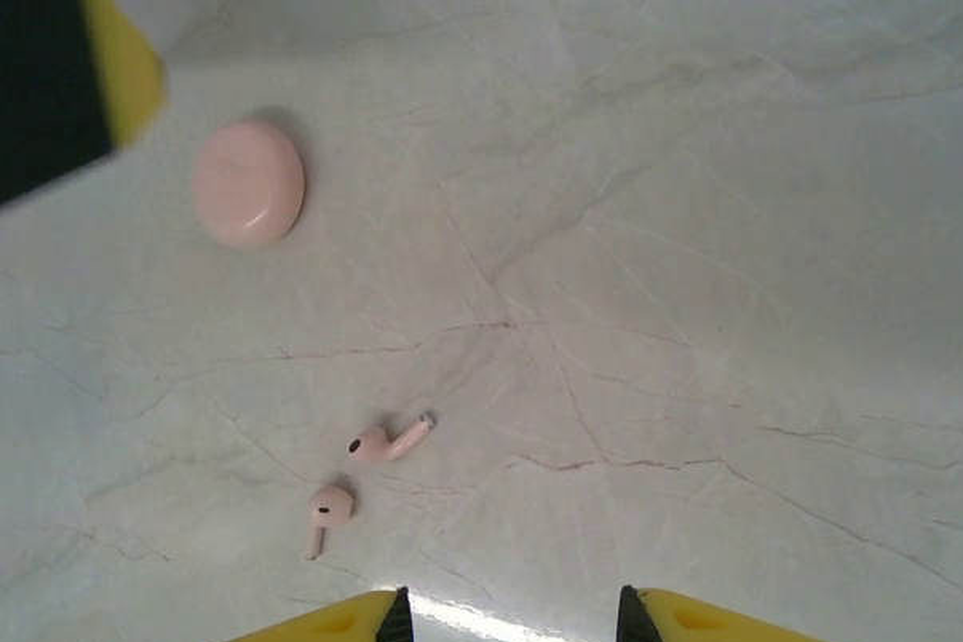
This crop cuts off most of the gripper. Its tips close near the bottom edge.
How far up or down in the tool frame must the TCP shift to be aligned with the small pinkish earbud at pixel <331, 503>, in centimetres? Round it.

down: 7 centimetres

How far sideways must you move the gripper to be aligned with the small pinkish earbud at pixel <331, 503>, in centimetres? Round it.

left: 7 centimetres

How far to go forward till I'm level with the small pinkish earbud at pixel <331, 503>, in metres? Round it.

0.12 metres

